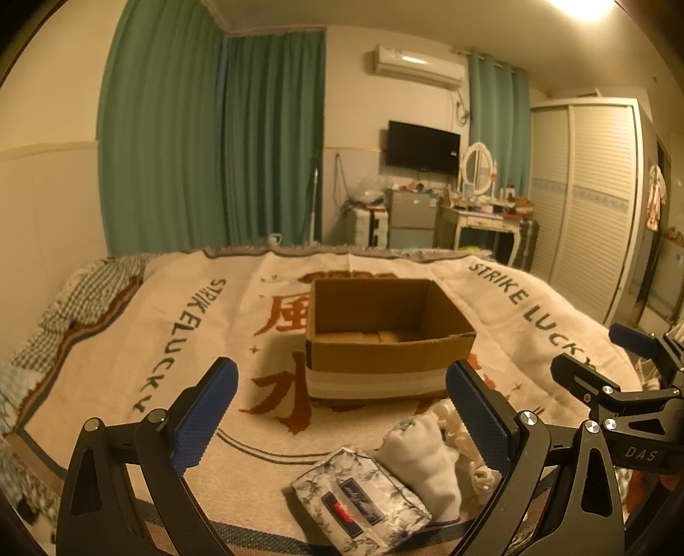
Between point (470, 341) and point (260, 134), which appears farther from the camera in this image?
point (260, 134)

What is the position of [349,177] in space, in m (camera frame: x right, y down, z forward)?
(0.097, -0.968, 2.178)

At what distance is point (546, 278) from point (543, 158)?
126.9 cm

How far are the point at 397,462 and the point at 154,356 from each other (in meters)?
0.382

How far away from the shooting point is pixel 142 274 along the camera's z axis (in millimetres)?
649

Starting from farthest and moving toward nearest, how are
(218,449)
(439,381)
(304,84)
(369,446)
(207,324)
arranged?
(304,84) > (207,324) > (439,381) > (369,446) > (218,449)

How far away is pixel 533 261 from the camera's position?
2224mm

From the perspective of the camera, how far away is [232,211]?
7.163 ft

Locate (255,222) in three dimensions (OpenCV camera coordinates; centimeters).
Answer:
(-76.1, -60.4, 230.3)

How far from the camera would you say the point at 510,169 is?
211.5 cm

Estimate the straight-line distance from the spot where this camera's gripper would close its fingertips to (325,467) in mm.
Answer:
155

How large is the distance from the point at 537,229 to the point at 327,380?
2715 millimetres

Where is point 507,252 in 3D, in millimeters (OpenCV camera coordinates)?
(1660, -350, 2202)

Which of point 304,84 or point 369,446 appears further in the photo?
point 304,84

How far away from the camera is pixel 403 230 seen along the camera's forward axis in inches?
79.99

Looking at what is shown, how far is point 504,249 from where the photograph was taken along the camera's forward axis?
2.244m

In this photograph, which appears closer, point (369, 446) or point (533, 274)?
point (369, 446)

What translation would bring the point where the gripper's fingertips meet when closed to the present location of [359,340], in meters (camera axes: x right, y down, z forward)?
(0.038, 0.060, 0.336)

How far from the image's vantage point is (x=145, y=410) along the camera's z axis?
0.231 meters

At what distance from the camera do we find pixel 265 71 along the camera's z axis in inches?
68.19

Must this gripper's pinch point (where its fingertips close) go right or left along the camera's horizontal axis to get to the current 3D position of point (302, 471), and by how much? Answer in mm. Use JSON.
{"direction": "left", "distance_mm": 40}

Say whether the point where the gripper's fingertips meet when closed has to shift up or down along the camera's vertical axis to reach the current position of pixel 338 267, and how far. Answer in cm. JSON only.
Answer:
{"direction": "up", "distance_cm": 8.9}

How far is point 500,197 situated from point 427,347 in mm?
2602

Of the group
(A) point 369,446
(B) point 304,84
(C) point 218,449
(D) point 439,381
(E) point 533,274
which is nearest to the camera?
(C) point 218,449

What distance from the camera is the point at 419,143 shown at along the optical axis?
2.017 metres

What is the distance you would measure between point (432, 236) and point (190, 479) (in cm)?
222.8

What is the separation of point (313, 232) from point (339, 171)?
1.934 feet
